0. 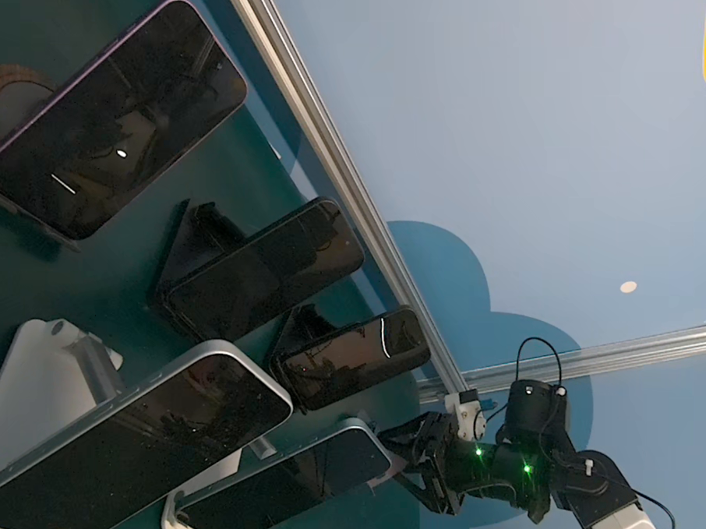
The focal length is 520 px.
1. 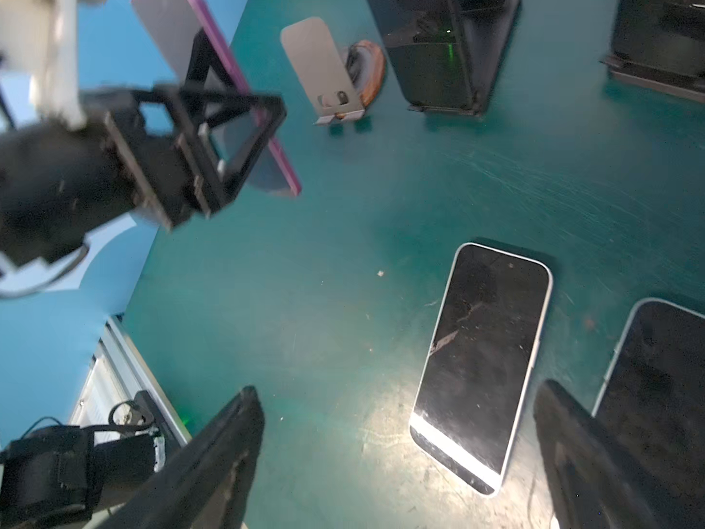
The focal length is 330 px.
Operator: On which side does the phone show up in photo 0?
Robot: Left.
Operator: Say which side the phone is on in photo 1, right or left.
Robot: Right.
